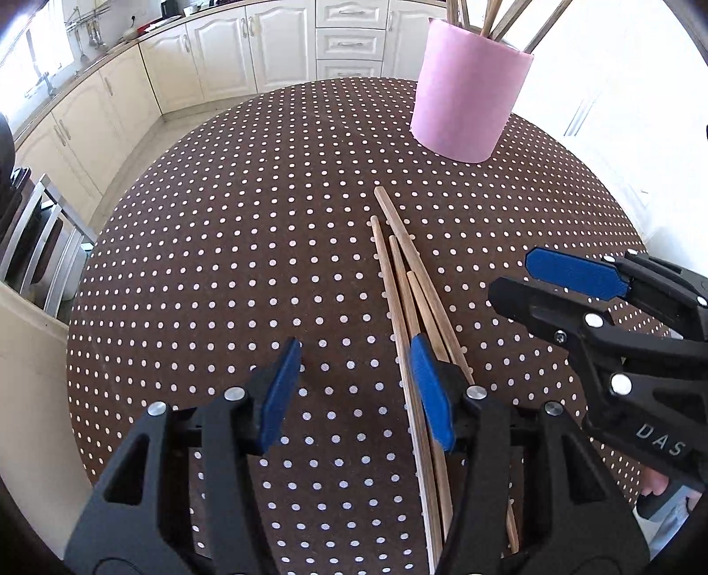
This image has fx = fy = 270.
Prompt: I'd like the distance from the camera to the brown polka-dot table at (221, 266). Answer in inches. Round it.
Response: 6

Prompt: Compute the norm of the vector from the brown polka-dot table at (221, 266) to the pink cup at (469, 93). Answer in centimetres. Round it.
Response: 20

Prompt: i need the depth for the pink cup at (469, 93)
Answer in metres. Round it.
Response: 0.14

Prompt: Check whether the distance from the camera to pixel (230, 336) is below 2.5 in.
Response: no

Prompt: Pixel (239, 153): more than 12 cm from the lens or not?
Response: yes

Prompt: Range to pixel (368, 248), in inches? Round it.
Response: 6

